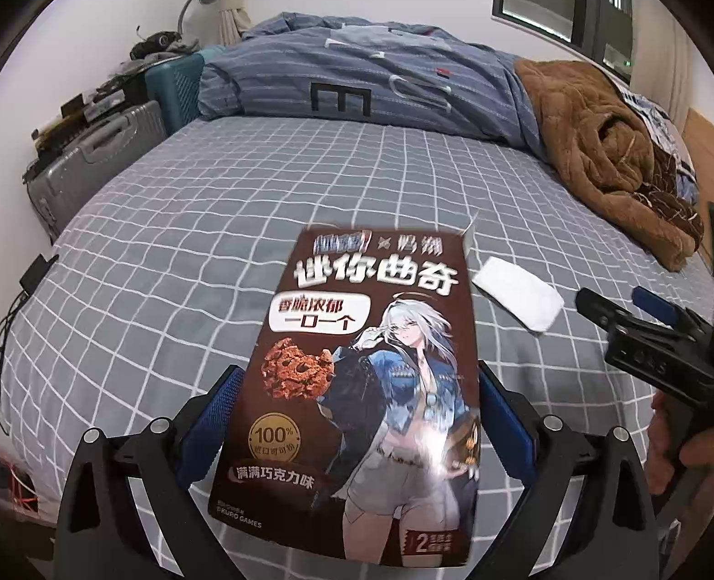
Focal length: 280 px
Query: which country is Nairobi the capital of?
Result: Kenya
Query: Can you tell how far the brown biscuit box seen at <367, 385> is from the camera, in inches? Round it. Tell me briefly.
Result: That's 4 inches.
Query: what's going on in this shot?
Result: A black gripper with blue pads is gripping a brown snack box over a bed, with bedding piled at the far end and a hand on a similar black device at the right.
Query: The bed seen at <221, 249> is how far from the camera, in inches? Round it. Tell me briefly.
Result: Maybe 11 inches.
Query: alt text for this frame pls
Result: A gripper holds a brown cookie box with an anime-style character on it above a bed with a grey checked sheet.
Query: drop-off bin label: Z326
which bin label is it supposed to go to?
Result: Z326
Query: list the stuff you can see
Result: snack box, gripper jaws, bed, blue bedding, brown blanket, white folded item, suitcases, a hand
